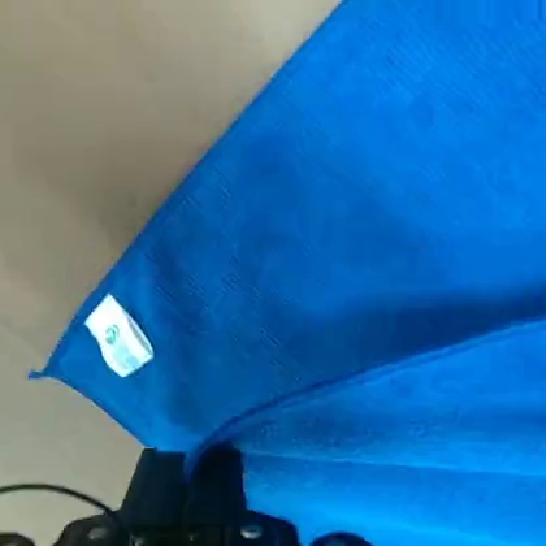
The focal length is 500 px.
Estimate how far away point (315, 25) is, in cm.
17.4
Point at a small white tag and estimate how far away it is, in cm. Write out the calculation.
Position in the image: (120, 336)
Opposite edges: (96, 308), (139, 368)
Size in pixels = sqrt((139 - 96)^2 + (368 - 308)^2) = 74 px
Real size: about 3.5 cm
Depth = focal length * real size / size in pixels = 500 * 3.5 / 74 = 23.6 cm
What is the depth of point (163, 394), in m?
0.247
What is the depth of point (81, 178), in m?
0.211
